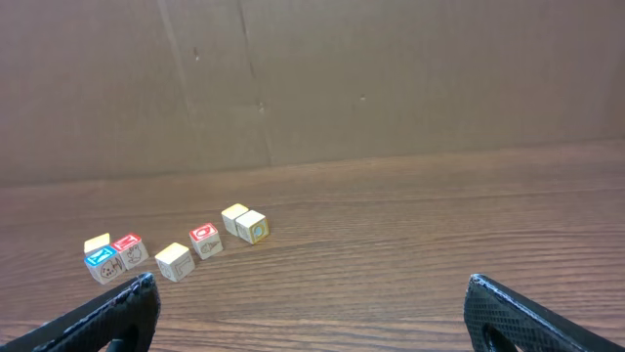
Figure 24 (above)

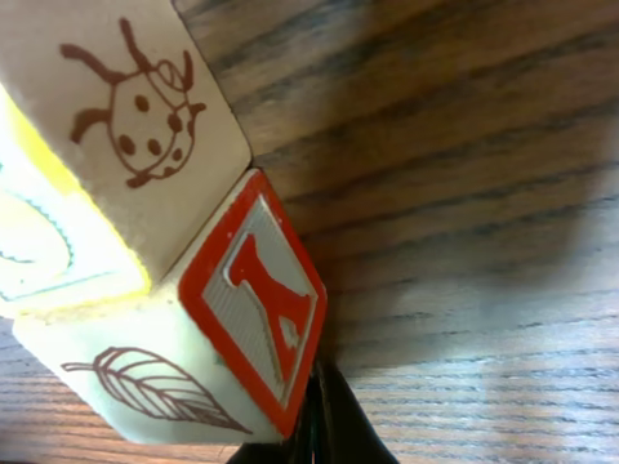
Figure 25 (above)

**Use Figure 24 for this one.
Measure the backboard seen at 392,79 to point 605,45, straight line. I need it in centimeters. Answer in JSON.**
{"answer_cm": 33.2}

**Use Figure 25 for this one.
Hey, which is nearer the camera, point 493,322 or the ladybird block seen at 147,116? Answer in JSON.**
{"answer": "ladybird block seen at 147,116"}

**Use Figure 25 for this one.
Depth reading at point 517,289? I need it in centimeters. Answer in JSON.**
{"answer_cm": 7.1}

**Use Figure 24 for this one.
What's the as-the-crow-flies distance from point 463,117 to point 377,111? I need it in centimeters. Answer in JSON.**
{"answer_cm": 15.5}

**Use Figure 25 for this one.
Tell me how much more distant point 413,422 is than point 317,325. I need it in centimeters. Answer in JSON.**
{"answer_cm": 2.6}

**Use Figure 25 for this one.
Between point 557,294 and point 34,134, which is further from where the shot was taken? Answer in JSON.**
{"answer": "point 557,294"}

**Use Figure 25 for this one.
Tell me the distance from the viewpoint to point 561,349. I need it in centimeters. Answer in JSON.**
{"answer_cm": 7.6}

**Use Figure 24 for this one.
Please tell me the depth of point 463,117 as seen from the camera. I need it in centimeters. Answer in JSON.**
{"answer_cm": 57.2}

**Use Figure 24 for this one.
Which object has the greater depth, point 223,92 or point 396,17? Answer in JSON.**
{"answer": "point 223,92"}

